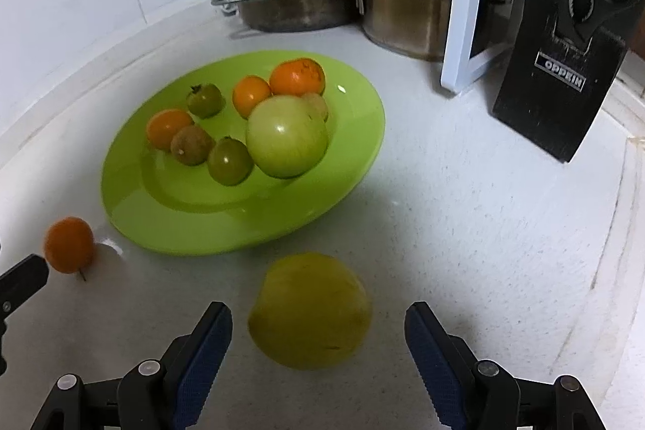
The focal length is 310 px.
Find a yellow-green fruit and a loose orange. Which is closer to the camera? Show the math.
Yellow-green fruit: pixel (309, 311), depth ~ 10.6 cm
Loose orange: pixel (69, 244), depth ~ 15.0 cm
Comparison: 10.6 < 15.0
Closer: yellow-green fruit
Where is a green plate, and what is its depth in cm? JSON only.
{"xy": [344, 178], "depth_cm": 17.0}
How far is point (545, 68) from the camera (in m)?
0.159
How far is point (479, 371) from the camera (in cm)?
6.8
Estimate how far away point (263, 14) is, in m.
0.318
